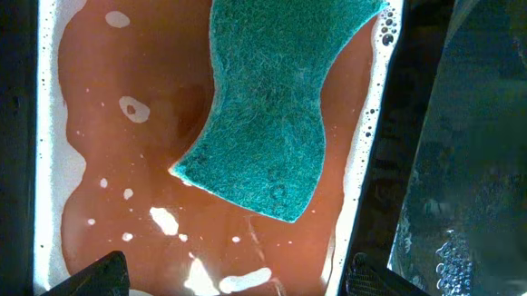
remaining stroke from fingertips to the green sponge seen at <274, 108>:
5.9 cm
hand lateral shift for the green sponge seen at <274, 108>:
right 1.7 cm
